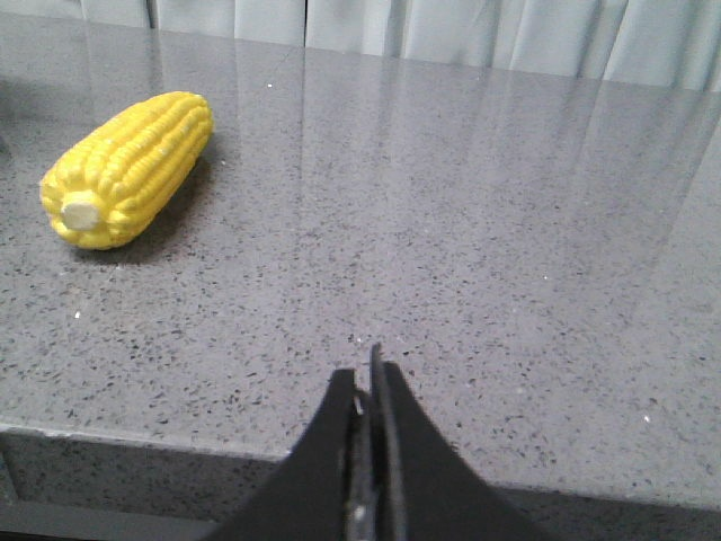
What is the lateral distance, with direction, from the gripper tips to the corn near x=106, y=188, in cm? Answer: left: 11.6
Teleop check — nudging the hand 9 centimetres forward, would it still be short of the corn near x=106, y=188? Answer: yes
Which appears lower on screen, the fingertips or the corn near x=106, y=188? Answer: the fingertips
